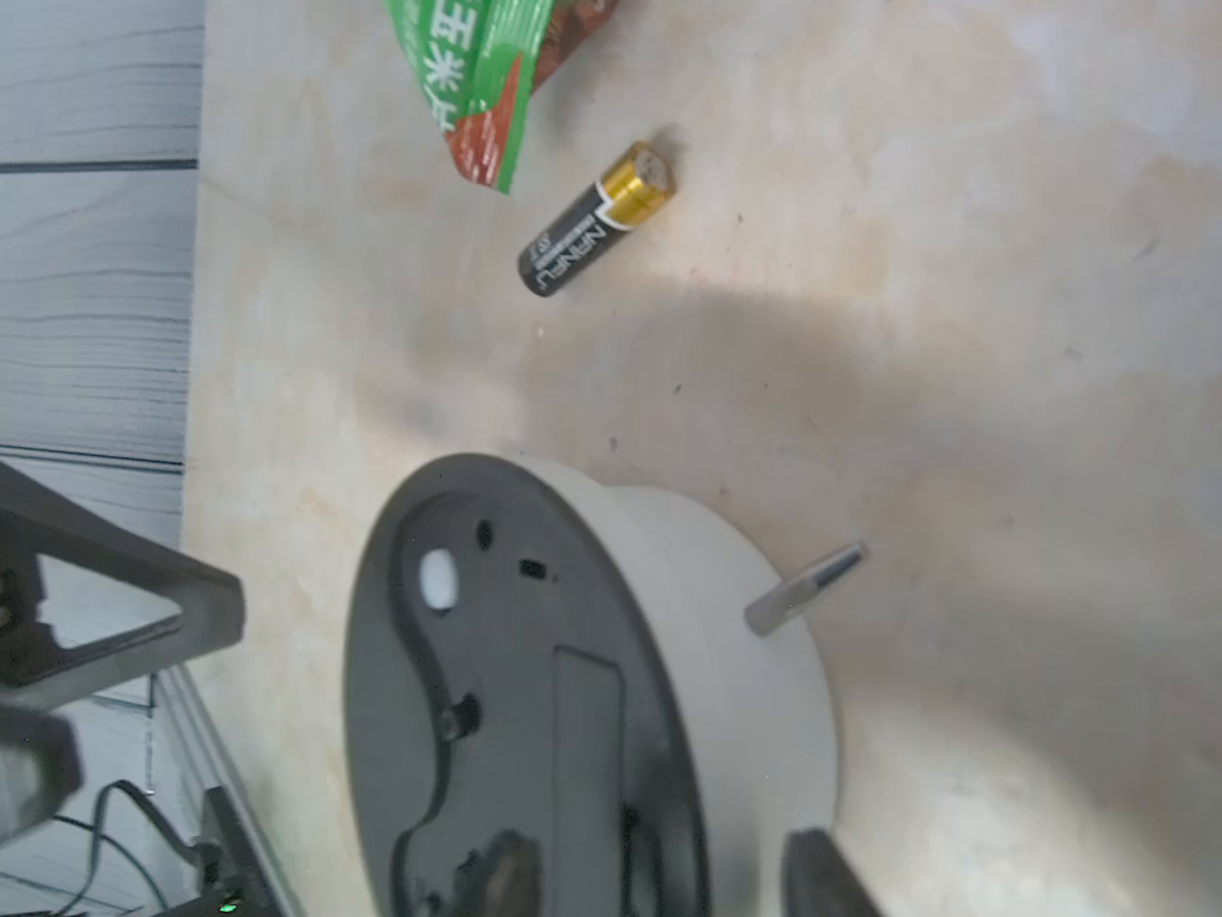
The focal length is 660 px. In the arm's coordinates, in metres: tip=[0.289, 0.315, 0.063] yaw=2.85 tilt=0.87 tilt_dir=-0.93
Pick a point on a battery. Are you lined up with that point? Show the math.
Battery: pixel (598, 217)
Going straight down, the gripper lands at: (665, 840)
Gap right in the image ≈ -0.060 m
Gap up in the image ≈ 0.109 m
Image right, in the arm's axes = (cos(yaw), sin(yaw)) = (cos(2.85), sin(2.85)) = (-0.958, 0.287)
Image up, in the arm's axes = (-sin(yaw), cos(yaw)) = (-0.287, -0.958)
Move = gap right · image right + gap up · image up = -0.060 · (-0.958, 0.287) + 0.109 · (-0.287, -0.958) = (0.026, -0.122) m
New position = tip + move = (0.289, 0.315) + (0.026, -0.122) = (0.315, 0.193) m
Length of the move = √(0.026² + (-0.122)²) = 0.125 m
Lined up (within 0.02 m)? 0.125 ≥ 0.02, so no
